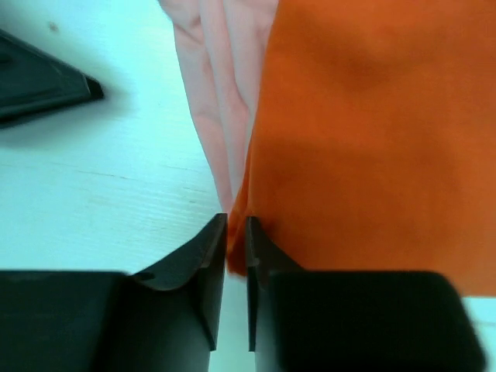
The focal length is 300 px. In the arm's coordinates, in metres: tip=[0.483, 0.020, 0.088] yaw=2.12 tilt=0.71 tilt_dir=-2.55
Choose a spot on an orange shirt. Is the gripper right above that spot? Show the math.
Orange shirt: at (356, 116)
Where the gripper would land: (237, 218)
Gap right in the picture ≈ 0.064 m
Gap up in the picture ≈ 0.053 m
Picture right, in the arm's axes = (cos(yaw), sin(yaw)) = (cos(2.12), sin(2.12)) = (-0.522, 0.853)
Picture up, in the arm's axes = (-sin(yaw), cos(yaw)) = (-0.853, -0.522)
Move = gap right × picture right + gap up × picture up = 0.064 × (-0.522, 0.853) + 0.053 × (-0.853, -0.522) = (-0.079, 0.027) m
New position = tip + move = (0.483, 0.020) + (-0.079, 0.027) = (0.404, 0.047) m
Distance to move = √((-0.079)² + 0.027²) = 0.083 m
Lined up (within 0.02 m)? 0.083 ≥ 0.02, so no
